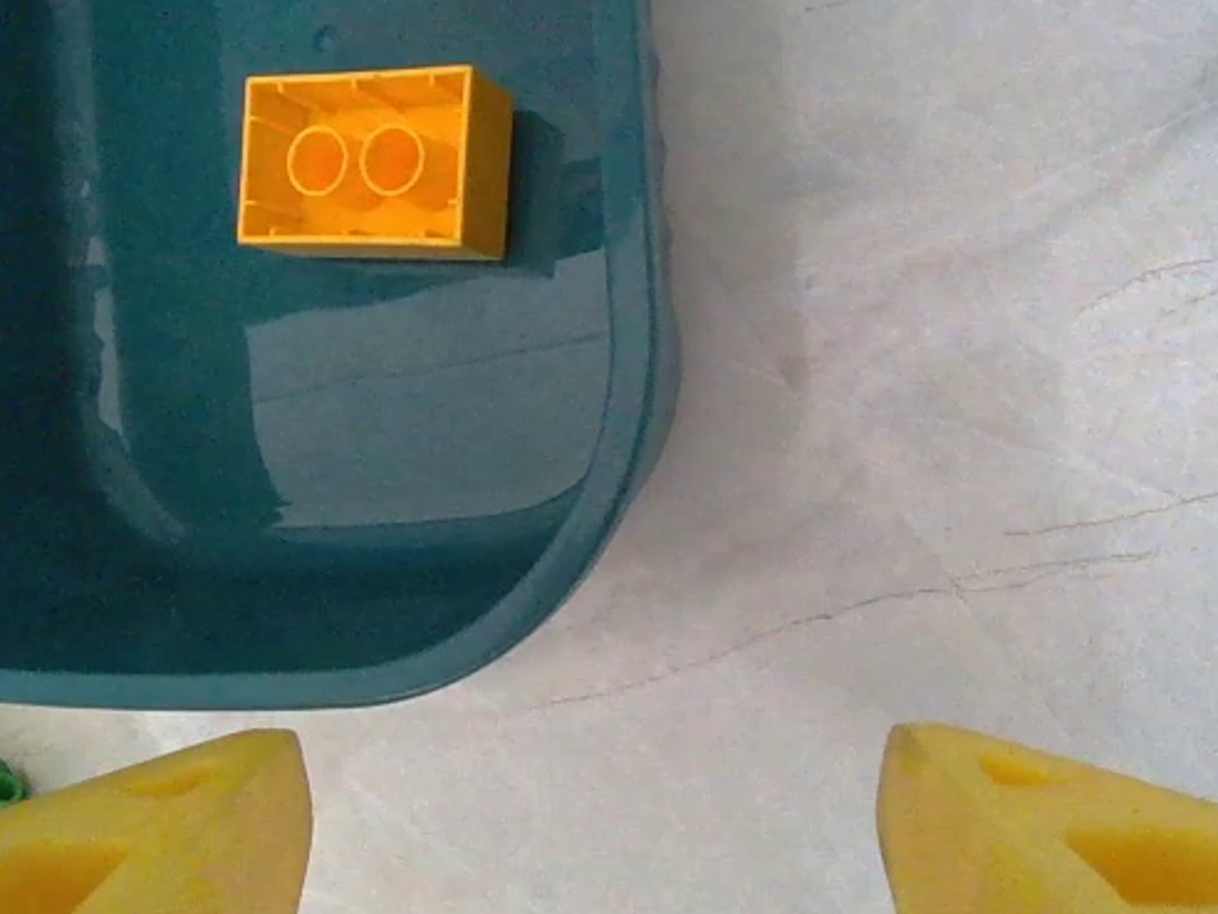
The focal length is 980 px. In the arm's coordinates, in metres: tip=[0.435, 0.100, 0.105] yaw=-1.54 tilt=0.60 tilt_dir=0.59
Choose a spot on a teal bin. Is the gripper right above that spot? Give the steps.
Teal bin: at (127, 459)
Where the gripper would land: (757, 622)
Gap right in the image ≈ -0.137 m
Gap up in the image ≈ 0.031 m
Image right, in the arm's axes = (cos(yaw), sin(yaw)) = (cos(-1.54), sin(-1.54)) = (0.031, -1.000)
Image up, in the arm's axes = (-sin(yaw), cos(yaw)) = (1.000, 0.031)
Move = gap right × image right + gap up × image up = -0.137 × (0.031, -1.000) + 0.031 × (1.000, 0.031) = (0.027, 0.138) m
New position = tip + move = (0.435, 0.100) + (0.027, 0.138) = (0.462, 0.238) m
Distance to move = √(0.027² + 0.138²) = 0.141 m
Lined up (within 0.02 m)? 0.141 ≥ 0.02, so no
